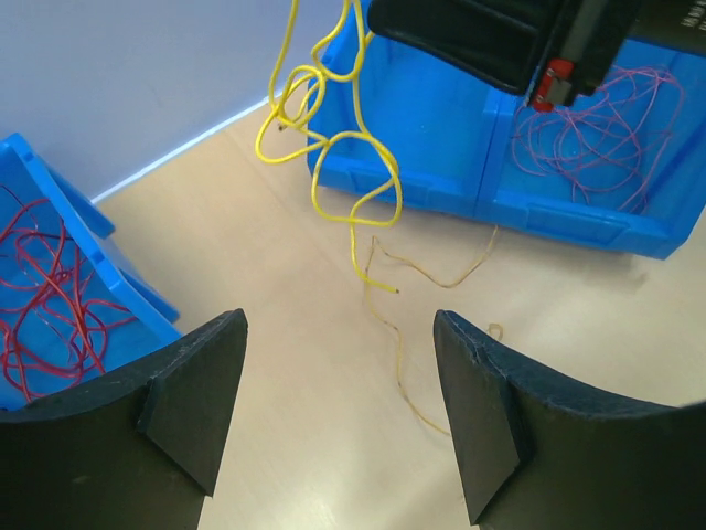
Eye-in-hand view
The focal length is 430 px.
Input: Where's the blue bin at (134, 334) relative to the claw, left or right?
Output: Left
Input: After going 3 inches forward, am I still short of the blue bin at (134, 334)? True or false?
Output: True
